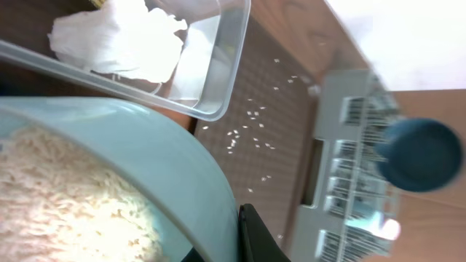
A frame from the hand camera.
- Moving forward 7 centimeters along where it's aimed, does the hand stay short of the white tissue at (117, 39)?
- Yes.
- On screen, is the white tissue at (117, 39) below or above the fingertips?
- Above.
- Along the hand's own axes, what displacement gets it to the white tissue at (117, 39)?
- Left by 9.8 centimeters / up by 5.5 centimeters / forward by 14.0 centimeters.
